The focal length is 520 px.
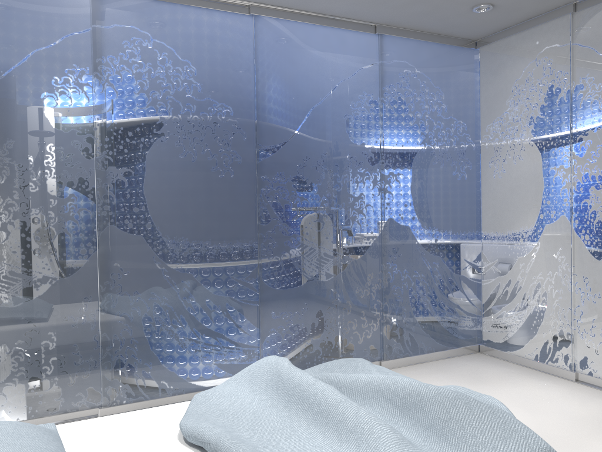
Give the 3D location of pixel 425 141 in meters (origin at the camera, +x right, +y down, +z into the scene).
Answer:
(1.04, -0.70, 4.34)

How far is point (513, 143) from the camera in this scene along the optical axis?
167 inches

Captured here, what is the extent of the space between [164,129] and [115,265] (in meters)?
0.93

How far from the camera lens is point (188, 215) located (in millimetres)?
3508

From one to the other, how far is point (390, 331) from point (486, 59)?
2.45m

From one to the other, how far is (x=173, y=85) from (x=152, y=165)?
553 millimetres

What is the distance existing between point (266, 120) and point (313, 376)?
1.97m

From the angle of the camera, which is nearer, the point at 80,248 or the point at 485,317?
the point at 80,248

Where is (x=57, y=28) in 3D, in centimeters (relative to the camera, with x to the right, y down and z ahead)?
(-147, -119, 316)

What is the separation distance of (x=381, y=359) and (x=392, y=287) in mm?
585

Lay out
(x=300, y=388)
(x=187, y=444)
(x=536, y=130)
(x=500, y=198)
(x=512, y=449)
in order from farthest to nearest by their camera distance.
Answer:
(x=500, y=198) > (x=536, y=130) > (x=300, y=388) > (x=187, y=444) > (x=512, y=449)

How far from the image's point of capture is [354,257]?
4073 mm

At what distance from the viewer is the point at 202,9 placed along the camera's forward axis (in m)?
3.53

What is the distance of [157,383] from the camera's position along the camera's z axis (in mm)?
3436

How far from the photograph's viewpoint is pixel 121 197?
3317mm

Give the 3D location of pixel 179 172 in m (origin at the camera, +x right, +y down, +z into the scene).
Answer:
(-0.81, -0.36, 3.48)

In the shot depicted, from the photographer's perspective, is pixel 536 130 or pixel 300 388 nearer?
pixel 300 388

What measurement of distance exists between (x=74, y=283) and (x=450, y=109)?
128 inches

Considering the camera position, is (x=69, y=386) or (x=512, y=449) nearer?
(x=512, y=449)

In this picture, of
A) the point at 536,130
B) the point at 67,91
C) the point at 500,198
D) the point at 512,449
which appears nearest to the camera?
the point at 512,449

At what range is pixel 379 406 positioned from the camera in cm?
211

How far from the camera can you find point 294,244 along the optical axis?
12.6 ft

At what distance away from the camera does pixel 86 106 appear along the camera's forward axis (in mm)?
3236
